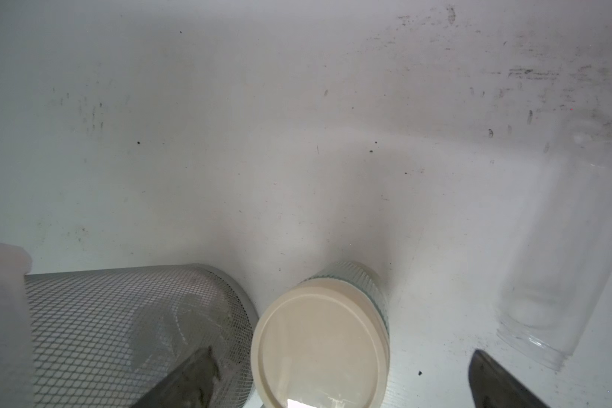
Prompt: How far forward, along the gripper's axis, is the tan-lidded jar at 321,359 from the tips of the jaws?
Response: about 0.030 m

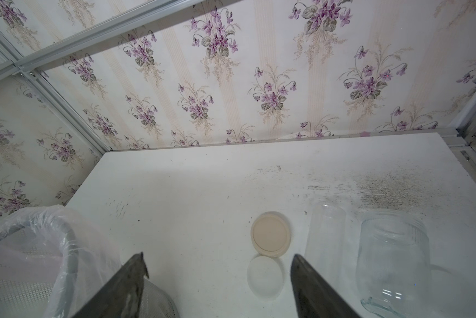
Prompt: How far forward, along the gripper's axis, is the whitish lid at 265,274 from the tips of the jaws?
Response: about 0.164 m

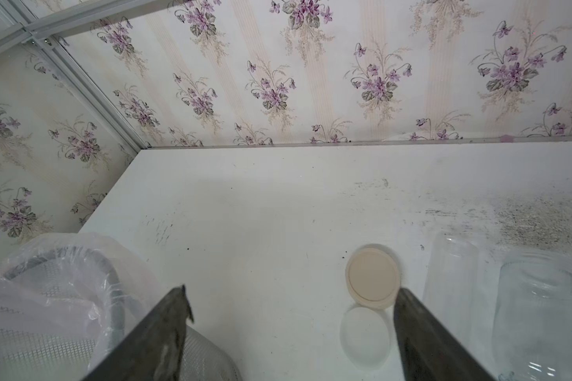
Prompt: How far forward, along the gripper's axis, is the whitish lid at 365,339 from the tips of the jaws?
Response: about 0.155 m

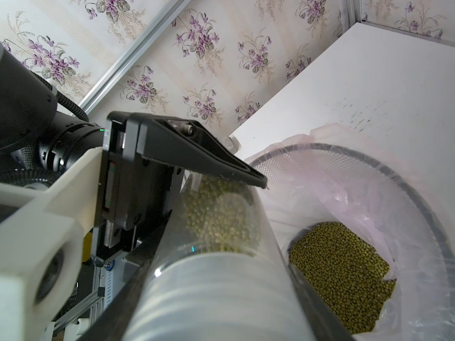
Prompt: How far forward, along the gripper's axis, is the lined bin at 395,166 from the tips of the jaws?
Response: about 0.101 m

